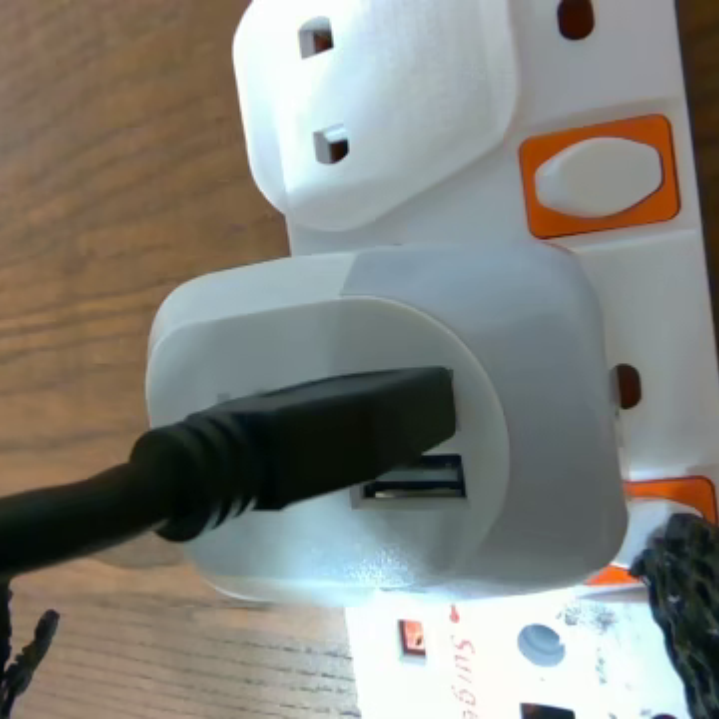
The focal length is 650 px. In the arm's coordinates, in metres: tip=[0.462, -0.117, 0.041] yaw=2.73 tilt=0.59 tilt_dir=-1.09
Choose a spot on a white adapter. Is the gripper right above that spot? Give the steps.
White adapter: at (486, 312)
Spot straight below the gripper: (304, 594)
Offset right in the picture ≈ 0.027 m
Offset up in the picture ≈ 0.041 m
Picture right, in the arm's axes = (cos(yaw), sin(yaw)) = (cos(2.73), sin(2.73)) = (-0.916, 0.400)
Picture up, in the arm's axes = (-sin(yaw), cos(yaw)) = (-0.400, -0.916)
Move = offset right × picture right + offset up × picture up = 0.027 × (-0.916, 0.400) + 0.041 × (-0.400, -0.916) = (-0.041, -0.027) m
Target = tip + move = (0.462, -0.117) + (-0.041, -0.027) = (0.421, -0.144) m
Distance to move = √((-0.041)² + (-0.027)²) = 0.049 m
Lined up (within 0.02 m)? 0.049 ≥ 0.02, so no
